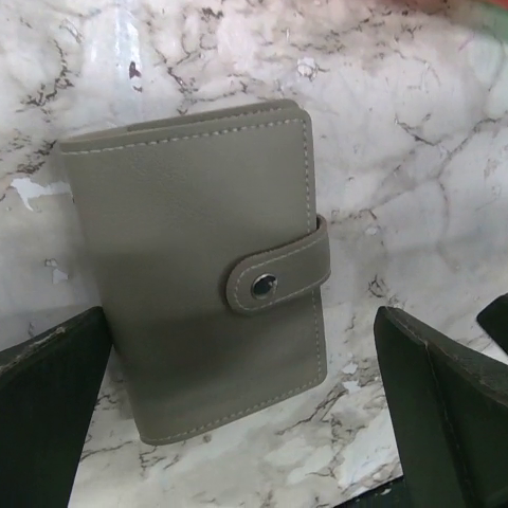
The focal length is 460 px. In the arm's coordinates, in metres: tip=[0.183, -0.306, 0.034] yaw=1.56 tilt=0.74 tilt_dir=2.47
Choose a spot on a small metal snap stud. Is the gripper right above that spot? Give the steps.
Small metal snap stud: pixel (266, 283)
Where the gripper would land: (241, 315)
Gap right in the image ≈ 0.009 m
Gap up in the image ≈ 0.009 m
Image right, in the arm's axes = (cos(yaw), sin(yaw)) = (cos(1.56), sin(1.56)) = (0.011, 1.000)
Image up, in the arm's axes = (-sin(yaw), cos(yaw)) = (-1.000, 0.011)
Move = gap right × image right + gap up × image up = 0.009 × (0.011, 1.000) + 0.009 × (-1.000, 0.011) = (-0.009, 0.009) m
Target = tip + move = (0.183, -0.306) + (-0.009, 0.009) = (0.174, -0.297) m
Length of the move = √((-0.009)² + 0.009²) = 0.013 m
Lined up (within 0.02 m)? 0.013 < 0.02, so yes
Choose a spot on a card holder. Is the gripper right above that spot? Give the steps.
Card holder: pixel (203, 227)
Where the gripper would land: (241, 315)
Gap right in the image ≈ -0.011 m
Gap up in the image ≈ 0.030 m
Image right, in the arm's axes = (cos(yaw), sin(yaw)) = (cos(1.56), sin(1.56)) = (0.011, 1.000)
Image up, in the arm's axes = (-sin(yaw), cos(yaw)) = (-1.000, 0.011)
Move = gap right × image right + gap up × image up = -0.011 × (0.011, 1.000) + 0.030 × (-1.000, 0.011) = (-0.030, -0.011) m
Target = tip + move = (0.183, -0.306) + (-0.030, -0.011) = (0.153, -0.317) m
Length of the move = √((-0.030)² + (-0.011)²) = 0.032 m
Lined up (within 0.02 m)? 0.032 ≥ 0.02, so no
